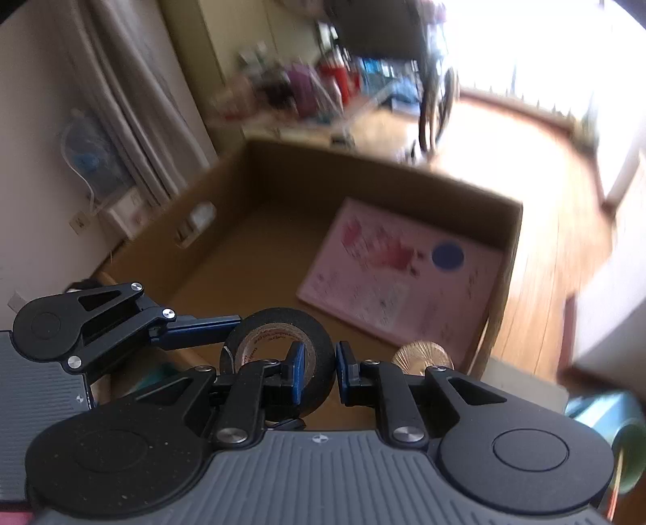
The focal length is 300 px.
- Can you see whether the spot at pixel (241, 402) or the spot at pixel (381, 357) is farther from the camera?
- the spot at pixel (381, 357)
- Is the spot at pixel (316, 366) nearer to the point the photo was taken from than the spot at pixel (388, 390)? True or false?
- false
- Please report the distance between the lens and the spot at pixel (508, 219).
- around 273mm
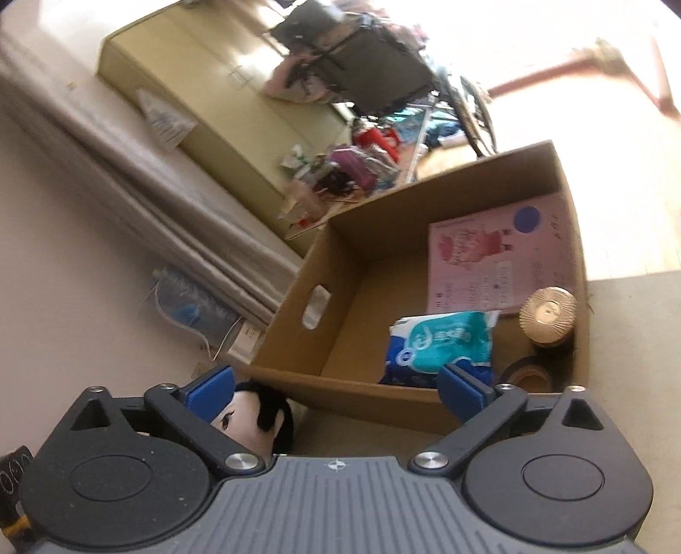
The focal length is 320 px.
- Can you see whether the spot at pixel (623, 336) or the spot at pixel (406, 428) is farther from the camera?
- the spot at pixel (406, 428)
- Is the spot at pixel (402, 442) nearer to the point the photo was taken from than the spot at pixel (442, 212)? True or false?
- true
- Please report the distance between the lens and the spot at pixel (100, 274).
- around 939mm
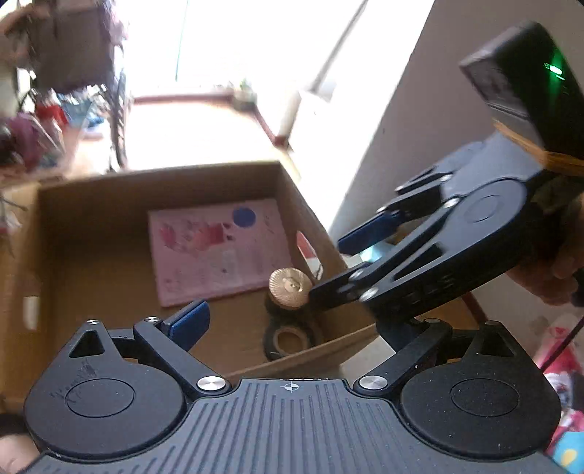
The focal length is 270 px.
- Can you see whether the spot at pixel (121, 223) or the spot at pixel (271, 194) is farther from the camera?
- the spot at pixel (271, 194)
- Is the spot at pixel (106, 225) nearer to the point the photo was taken from than the spot at pixel (322, 408)? True or false?
- false
- Please report the distance between the lens and the spot at pixel (235, 276).
- around 366mm
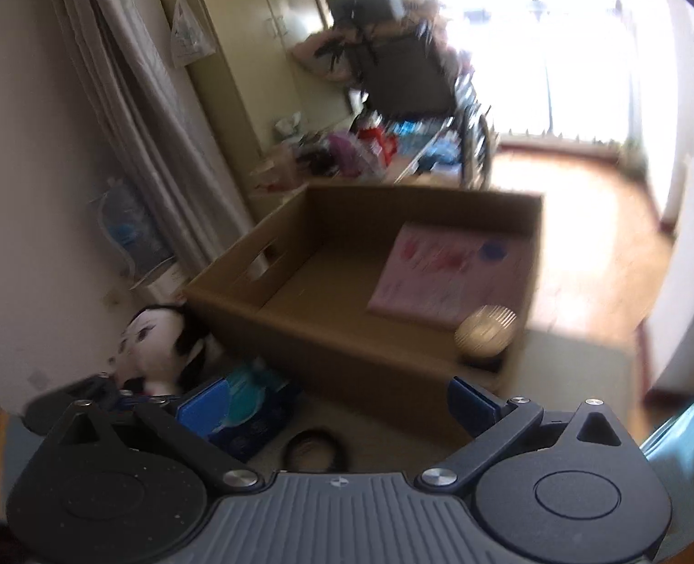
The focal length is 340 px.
- Can you see whether the spot at pixel (321, 345) or the spot at pixel (257, 253) is farther from the camera?
- the spot at pixel (257, 253)
- Is the spot at pixel (169, 224) nearer to the point the photo was taken from than the spot at pixel (299, 493)? True or false?
- false
- Please report the distance between the lens and the spot at pixel (468, 243).
- around 401mm
